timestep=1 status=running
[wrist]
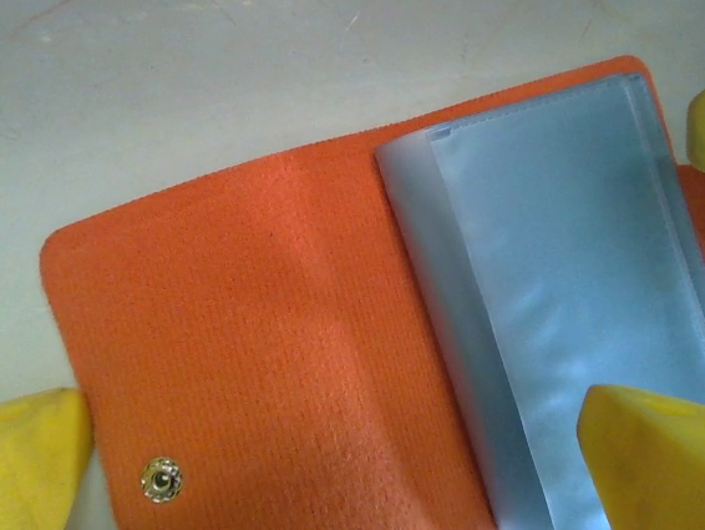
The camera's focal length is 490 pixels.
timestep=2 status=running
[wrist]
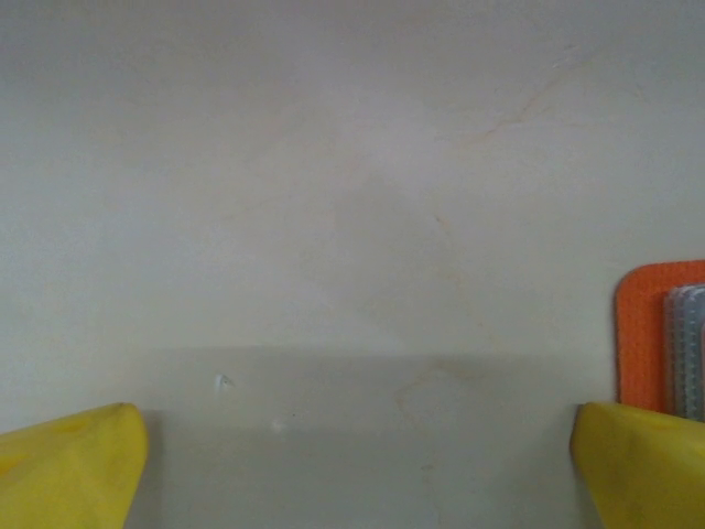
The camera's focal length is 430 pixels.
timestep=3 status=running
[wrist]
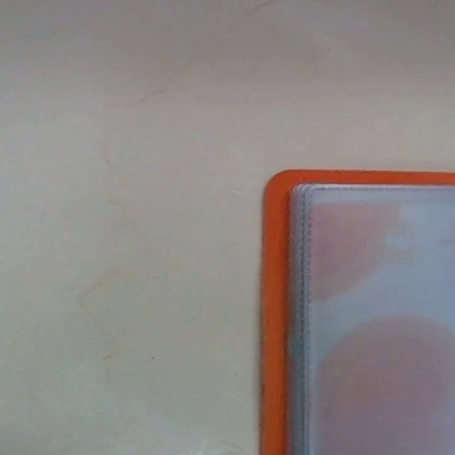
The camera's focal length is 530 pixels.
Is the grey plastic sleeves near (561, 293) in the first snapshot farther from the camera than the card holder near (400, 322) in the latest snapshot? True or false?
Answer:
false
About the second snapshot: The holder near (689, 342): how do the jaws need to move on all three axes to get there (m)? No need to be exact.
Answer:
0.07 m to the right; 0.02 m up; 0.00 m forward
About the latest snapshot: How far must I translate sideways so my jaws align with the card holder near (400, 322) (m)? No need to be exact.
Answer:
0.05 m to the right
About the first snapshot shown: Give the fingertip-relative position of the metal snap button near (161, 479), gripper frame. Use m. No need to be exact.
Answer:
0.03 m to the left; 0.01 m down; 0.01 m back
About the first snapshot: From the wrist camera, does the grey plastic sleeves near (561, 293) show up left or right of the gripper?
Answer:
right
